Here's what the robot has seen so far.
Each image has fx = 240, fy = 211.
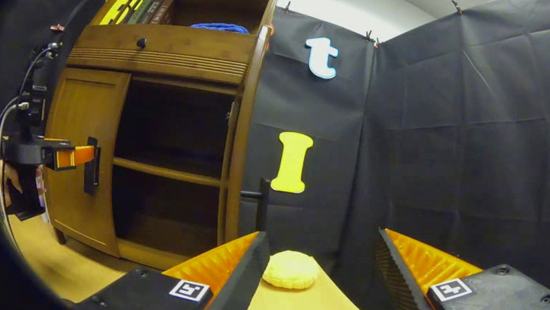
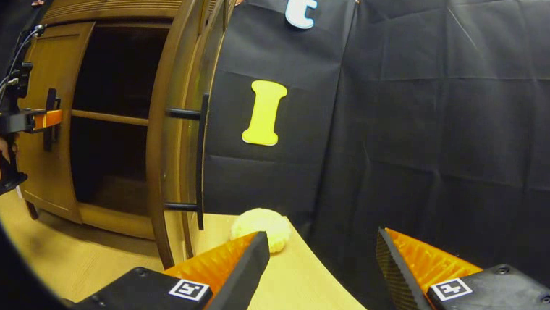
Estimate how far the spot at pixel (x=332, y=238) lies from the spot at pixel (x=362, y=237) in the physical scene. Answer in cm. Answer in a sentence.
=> That's roughly 22 cm.
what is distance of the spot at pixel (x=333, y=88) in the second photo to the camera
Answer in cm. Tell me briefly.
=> Estimated at 113 cm.
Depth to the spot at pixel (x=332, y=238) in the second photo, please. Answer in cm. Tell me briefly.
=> 114 cm or so.
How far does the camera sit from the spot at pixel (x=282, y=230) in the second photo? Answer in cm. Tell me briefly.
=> 64 cm, roughly.
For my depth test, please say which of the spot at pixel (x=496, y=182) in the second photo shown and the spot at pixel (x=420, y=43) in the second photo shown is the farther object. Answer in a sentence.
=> The spot at pixel (x=420, y=43) in the second photo shown is farther.
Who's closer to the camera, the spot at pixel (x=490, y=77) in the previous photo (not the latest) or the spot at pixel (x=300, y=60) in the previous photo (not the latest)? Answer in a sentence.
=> That would be the spot at pixel (x=490, y=77) in the previous photo (not the latest).
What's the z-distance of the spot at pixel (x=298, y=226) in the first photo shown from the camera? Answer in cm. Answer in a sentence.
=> The camera is 115 cm from the spot at pixel (x=298, y=226) in the first photo shown.
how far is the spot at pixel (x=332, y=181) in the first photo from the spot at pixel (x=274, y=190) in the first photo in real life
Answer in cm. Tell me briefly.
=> ~31 cm
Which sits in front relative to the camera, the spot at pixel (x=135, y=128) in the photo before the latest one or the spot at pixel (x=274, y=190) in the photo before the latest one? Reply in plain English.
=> The spot at pixel (x=135, y=128) in the photo before the latest one.
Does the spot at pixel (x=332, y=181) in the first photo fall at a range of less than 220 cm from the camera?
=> Yes.
